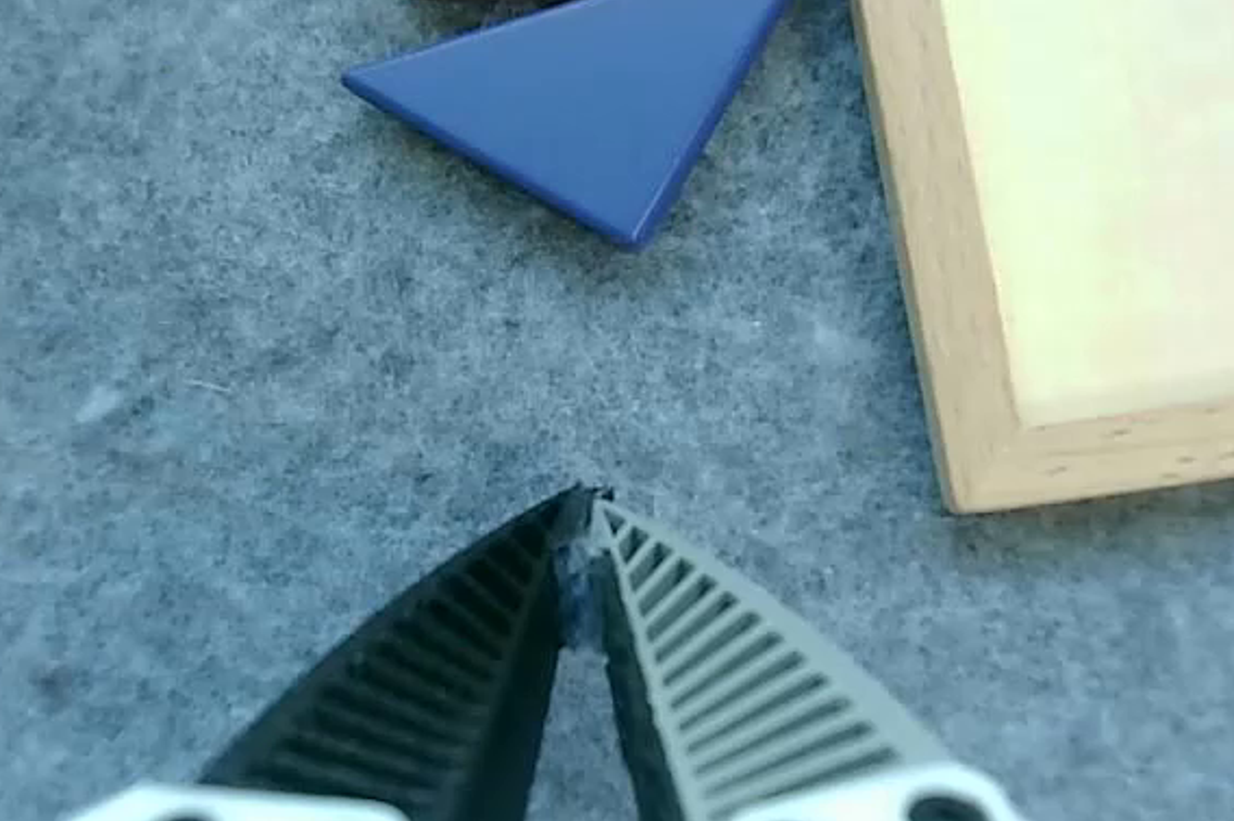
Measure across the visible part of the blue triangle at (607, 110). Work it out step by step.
True span ≈ 3.3 cm
Opposite edges: (575, 2), (646, 242)
Span in the image = √((646 - 575)² + (242 - 2)²) = 250 px
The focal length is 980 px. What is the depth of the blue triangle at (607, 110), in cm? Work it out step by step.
Distance from the camera = focal length · true span / span in the image = 980 · 3.3 / 250 = 12.9 cm
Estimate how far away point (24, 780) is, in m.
0.139
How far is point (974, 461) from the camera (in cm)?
12.1
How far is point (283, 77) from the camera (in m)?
0.142
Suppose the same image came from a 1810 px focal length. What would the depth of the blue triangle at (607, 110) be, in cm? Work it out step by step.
Distance from the camera = focal length · true span / span in the image = 1810 · 3.3 / 250 = 23.9 cm
